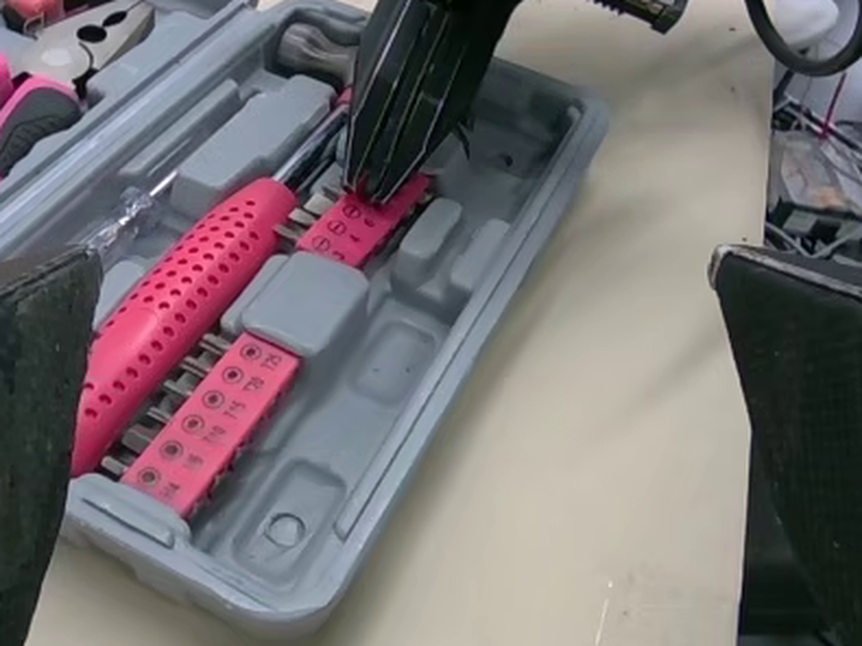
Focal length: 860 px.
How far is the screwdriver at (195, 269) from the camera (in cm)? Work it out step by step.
Physical span ≈ 2.1 cm
Opposite edges: (171, 249), (233, 301)
Span in the image = sqrt((233 - 171)^2 + (301 - 249)^2) = 81 px
Depth = focal length * physical span / span in the image = 860 * 2.1 / 81 = 22.3 cm
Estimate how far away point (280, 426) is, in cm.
19.9
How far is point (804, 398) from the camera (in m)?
0.08
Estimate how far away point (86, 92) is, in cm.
26.8
